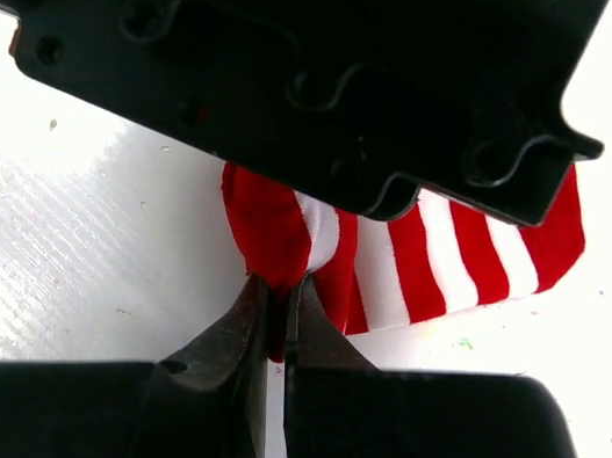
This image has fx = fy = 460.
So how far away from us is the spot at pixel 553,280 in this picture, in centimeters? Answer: Roughly 18.5 centimeters from the viewpoint.
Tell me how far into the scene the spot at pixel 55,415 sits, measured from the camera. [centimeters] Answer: I'd estimate 3.1 centimeters.
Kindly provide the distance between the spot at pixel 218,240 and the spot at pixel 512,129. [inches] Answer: 4.6 inches
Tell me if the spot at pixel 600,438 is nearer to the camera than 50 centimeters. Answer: yes
